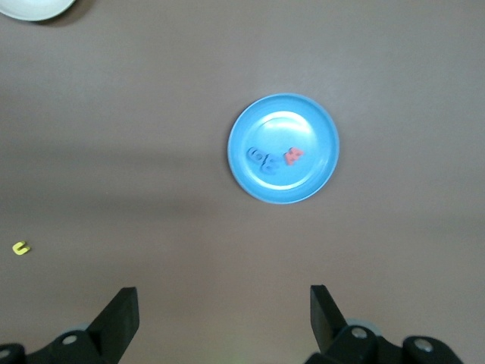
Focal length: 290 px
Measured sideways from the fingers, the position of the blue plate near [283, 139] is 3.4 in right.
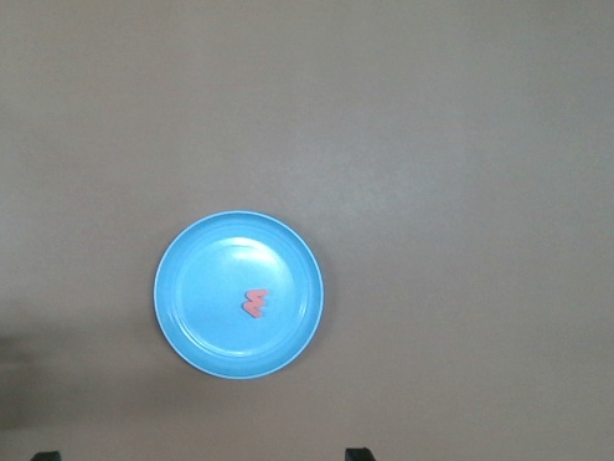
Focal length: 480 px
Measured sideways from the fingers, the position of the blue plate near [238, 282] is 0.7 in right.
